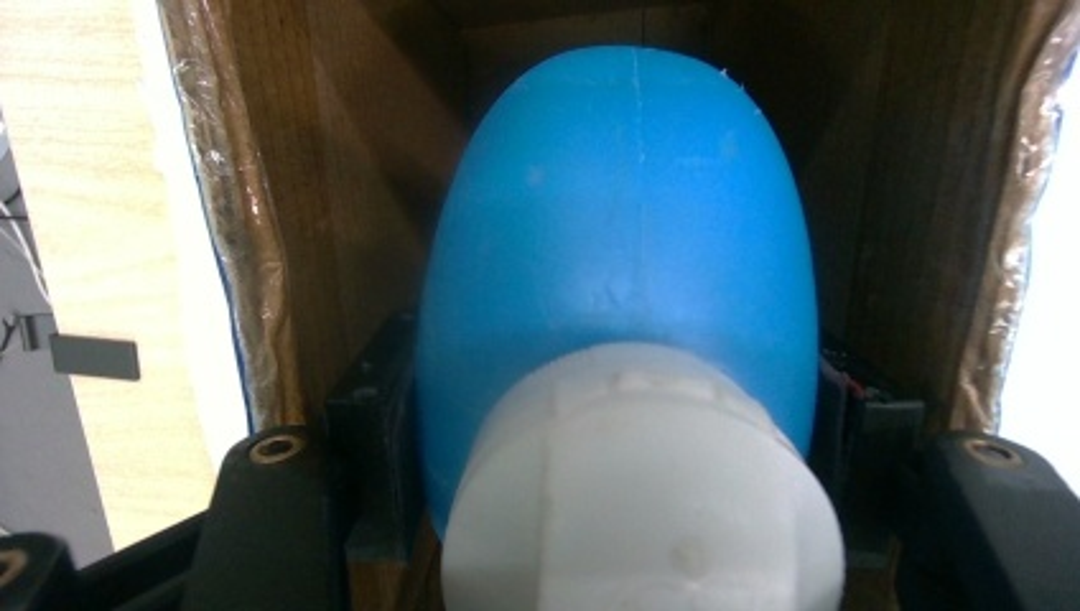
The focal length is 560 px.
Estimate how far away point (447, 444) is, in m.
0.078
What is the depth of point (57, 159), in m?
0.255
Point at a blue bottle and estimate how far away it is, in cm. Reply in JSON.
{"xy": [620, 235], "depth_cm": 7.2}
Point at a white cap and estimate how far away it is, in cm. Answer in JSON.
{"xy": [643, 502], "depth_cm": 5.4}
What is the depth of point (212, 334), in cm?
27.3
